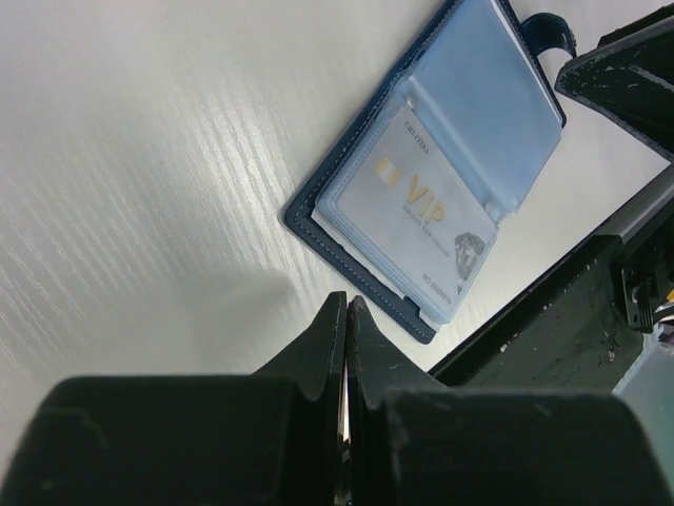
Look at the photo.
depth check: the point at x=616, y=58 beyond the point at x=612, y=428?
yep
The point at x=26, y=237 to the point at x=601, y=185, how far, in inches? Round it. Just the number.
13
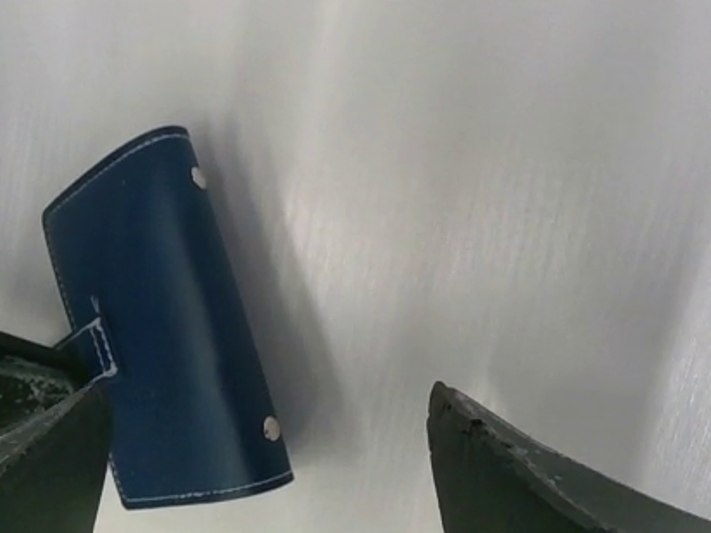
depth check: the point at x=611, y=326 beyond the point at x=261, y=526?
nope
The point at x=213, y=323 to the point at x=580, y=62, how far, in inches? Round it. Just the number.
5
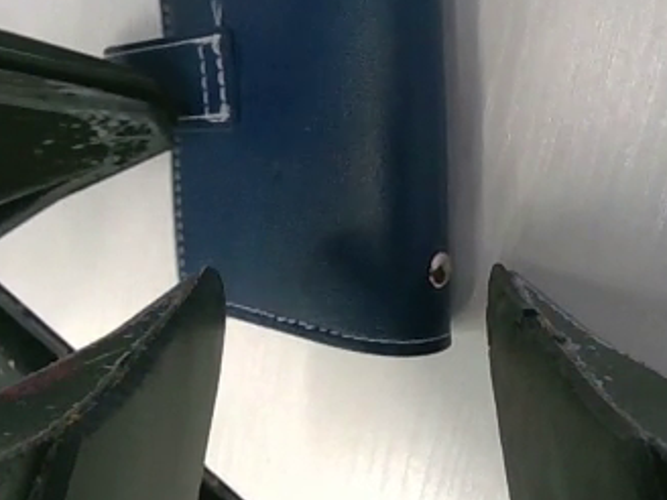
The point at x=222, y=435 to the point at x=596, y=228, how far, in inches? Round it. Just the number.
5
